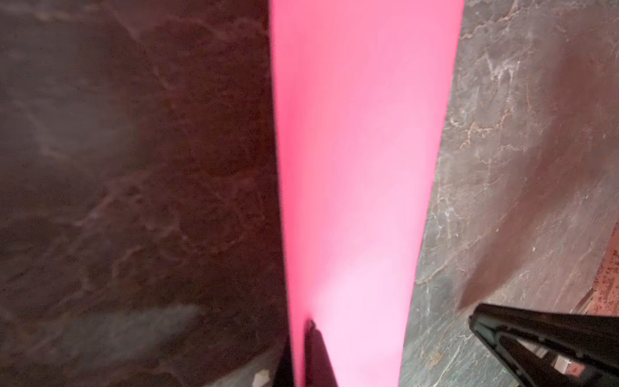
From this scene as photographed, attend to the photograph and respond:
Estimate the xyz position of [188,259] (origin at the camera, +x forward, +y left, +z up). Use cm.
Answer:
(7.5, 3.1, -1.5)

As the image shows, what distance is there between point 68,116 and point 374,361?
142mm

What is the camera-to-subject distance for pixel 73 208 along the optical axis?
2.26 inches

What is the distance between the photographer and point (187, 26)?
2.32 inches

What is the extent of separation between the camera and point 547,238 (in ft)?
0.896

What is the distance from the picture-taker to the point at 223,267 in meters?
0.082

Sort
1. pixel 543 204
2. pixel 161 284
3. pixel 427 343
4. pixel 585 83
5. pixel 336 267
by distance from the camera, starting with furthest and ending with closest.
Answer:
1. pixel 543 204
2. pixel 585 83
3. pixel 427 343
4. pixel 336 267
5. pixel 161 284

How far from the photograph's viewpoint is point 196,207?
7.2 centimetres

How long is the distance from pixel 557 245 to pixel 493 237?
0.171 meters

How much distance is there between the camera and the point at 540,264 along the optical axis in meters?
0.285

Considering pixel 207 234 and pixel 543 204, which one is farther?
pixel 543 204

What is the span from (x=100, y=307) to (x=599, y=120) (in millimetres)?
372

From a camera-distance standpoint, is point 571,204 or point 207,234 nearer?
point 207,234

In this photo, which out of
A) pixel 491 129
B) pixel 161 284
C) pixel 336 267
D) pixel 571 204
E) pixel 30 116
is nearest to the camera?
pixel 30 116

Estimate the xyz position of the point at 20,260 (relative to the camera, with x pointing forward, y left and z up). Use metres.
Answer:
(0.055, 0.055, -0.012)

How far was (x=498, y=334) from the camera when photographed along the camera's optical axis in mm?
175

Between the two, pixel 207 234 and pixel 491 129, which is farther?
pixel 491 129

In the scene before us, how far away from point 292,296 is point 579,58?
23.6cm

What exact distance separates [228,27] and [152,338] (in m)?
0.073

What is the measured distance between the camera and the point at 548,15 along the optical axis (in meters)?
0.150

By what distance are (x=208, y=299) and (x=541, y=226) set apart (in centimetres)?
27.8

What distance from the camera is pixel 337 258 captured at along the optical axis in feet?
0.334

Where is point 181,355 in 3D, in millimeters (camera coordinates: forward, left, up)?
(82, 35, -41)
